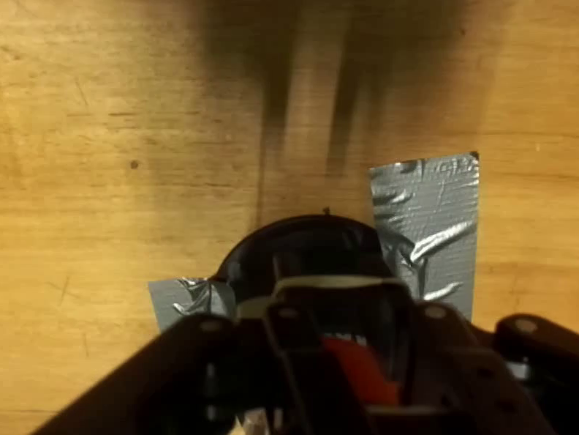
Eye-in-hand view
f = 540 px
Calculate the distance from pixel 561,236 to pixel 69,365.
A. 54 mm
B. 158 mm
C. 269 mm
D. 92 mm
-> C
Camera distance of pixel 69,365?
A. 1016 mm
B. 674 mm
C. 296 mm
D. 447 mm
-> C
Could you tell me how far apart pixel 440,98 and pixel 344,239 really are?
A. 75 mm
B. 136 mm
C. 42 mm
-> A
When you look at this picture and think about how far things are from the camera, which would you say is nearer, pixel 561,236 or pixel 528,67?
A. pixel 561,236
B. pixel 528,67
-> B
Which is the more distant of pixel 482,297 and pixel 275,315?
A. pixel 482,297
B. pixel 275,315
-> A
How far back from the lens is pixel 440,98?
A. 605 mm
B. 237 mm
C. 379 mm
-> B
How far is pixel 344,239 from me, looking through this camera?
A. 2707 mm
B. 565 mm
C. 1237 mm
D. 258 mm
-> D
